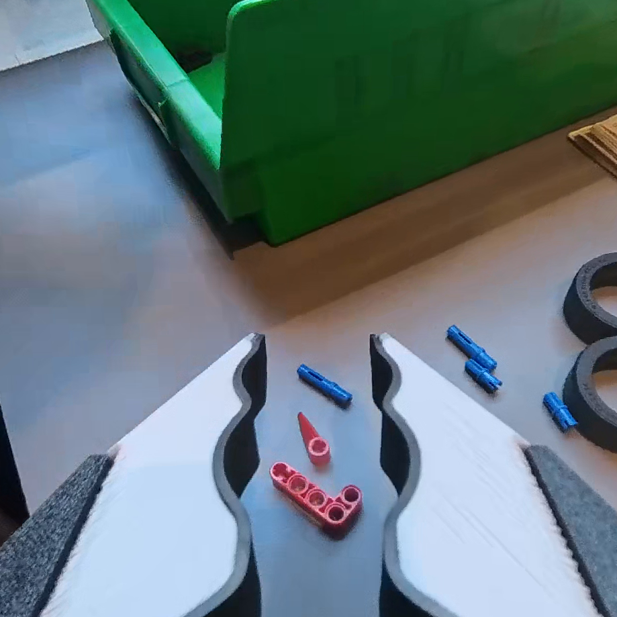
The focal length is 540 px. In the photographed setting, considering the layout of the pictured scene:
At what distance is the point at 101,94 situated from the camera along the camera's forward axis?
36.0 centimetres

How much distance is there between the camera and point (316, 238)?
261mm

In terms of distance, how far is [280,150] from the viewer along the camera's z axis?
0.715ft

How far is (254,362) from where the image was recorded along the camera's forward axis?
0.412ft

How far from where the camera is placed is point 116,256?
0.264 m

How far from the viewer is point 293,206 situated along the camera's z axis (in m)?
0.243

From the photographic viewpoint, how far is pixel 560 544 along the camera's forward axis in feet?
0.235
